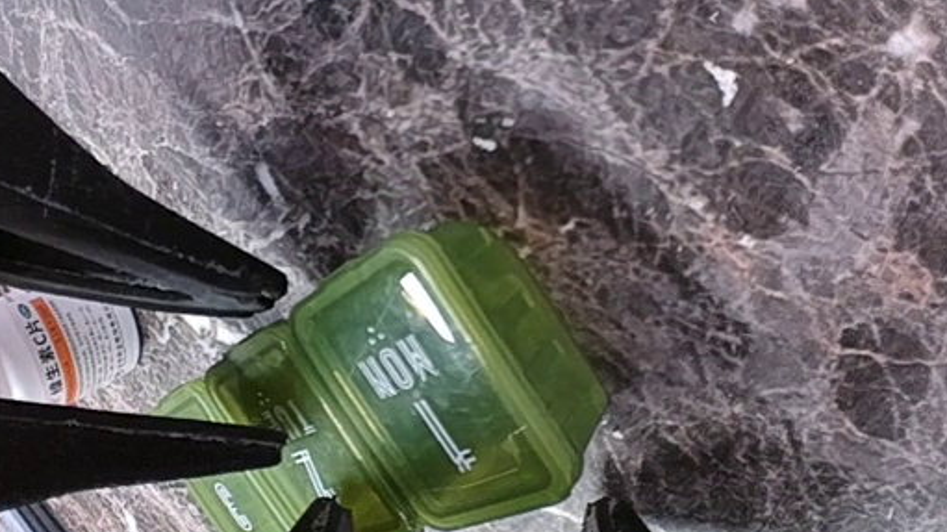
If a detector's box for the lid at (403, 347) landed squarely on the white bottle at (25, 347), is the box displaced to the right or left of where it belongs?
left
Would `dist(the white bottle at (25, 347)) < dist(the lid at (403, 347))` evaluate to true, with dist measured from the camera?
no
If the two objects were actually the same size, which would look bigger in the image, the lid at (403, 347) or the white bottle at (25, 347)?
the lid
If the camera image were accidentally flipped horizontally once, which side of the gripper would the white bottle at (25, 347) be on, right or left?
right
